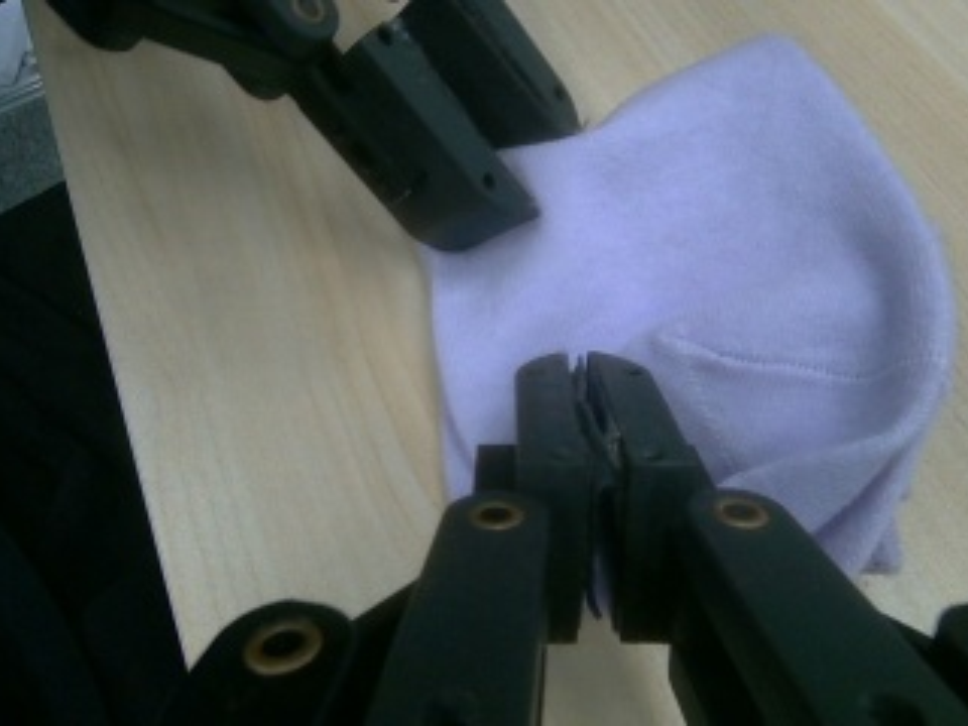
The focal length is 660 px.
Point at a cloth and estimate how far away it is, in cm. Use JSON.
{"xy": [727, 258], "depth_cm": 10.6}
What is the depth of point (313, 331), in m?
0.137
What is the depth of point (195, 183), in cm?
15.2
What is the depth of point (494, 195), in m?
0.115
